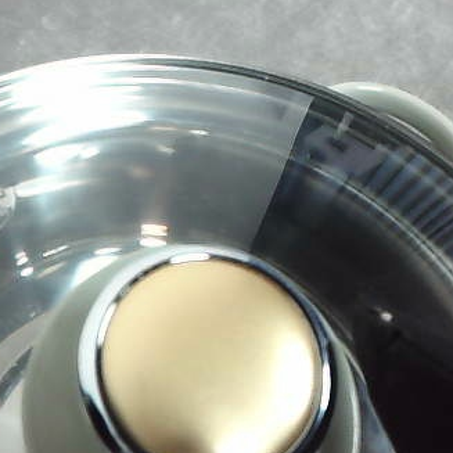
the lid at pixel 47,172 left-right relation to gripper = left
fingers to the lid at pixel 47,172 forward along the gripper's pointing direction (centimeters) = 9.0
